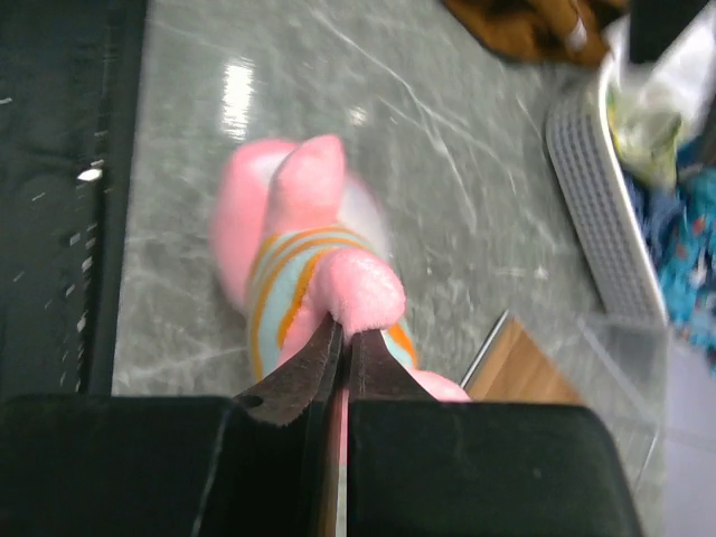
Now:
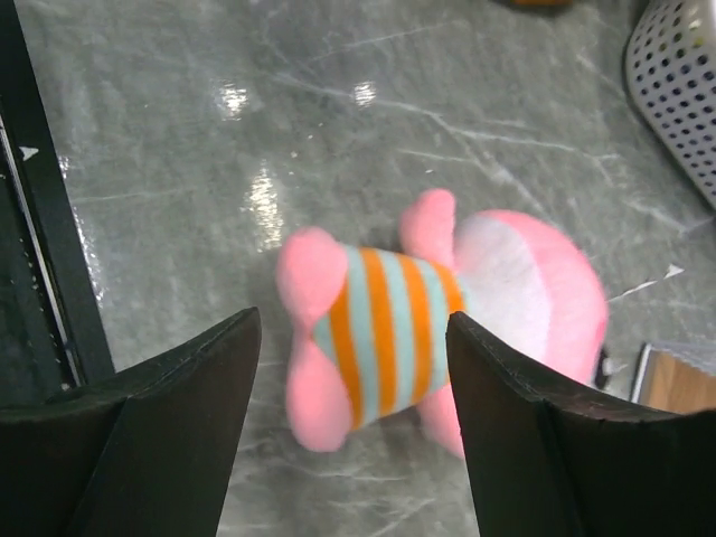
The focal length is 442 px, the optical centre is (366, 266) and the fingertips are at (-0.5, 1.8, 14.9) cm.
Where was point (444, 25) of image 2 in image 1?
[433, 33]
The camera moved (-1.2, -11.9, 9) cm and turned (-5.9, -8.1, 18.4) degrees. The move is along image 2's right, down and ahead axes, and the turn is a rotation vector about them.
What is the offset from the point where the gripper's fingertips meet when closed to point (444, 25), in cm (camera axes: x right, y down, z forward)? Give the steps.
Same point in image 1: (433, 33)
Lens distortion: small
Without the rotation = (433, 33) rotated by (5.9, 8.1, -18.4) degrees = (412, -54)
Parallax in y = -54 - 25 = -79 px
Pixels from centre = -54 - 266 = -320 px
Depth = (focal length * move down - pixels from centre * move ahead) / parallax = (442 * (-11.9) - (-320) * 9) / (-79) = (-5259.8 - (-2880)) / (-79) = -2379.8 / (-79) = 30.1 cm
Right of the camera ~ 5.4 cm
Down from the camera ~ -16.6 cm
From the fingertips = (right, down, depth) - fingertips = (5.4, -16.6, 30.1) - (-0.5, 1.8, 14.9) = (5.9, -18.4, 15.2) cm
Would the fingertips close on that exact spot? no
